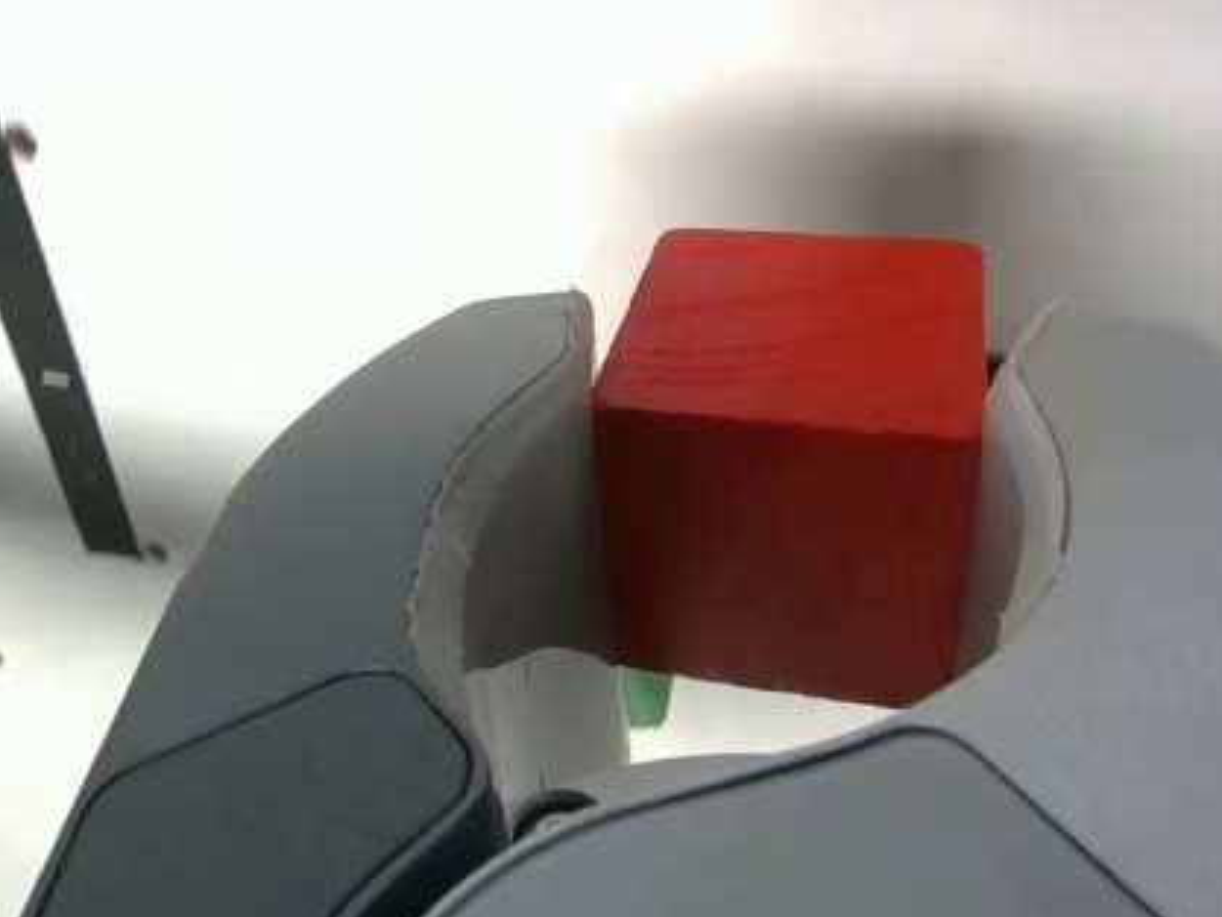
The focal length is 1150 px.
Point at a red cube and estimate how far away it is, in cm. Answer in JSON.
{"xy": [792, 379], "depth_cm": 11.6}
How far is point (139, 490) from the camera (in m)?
0.342
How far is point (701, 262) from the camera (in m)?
0.138
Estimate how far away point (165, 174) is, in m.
0.275
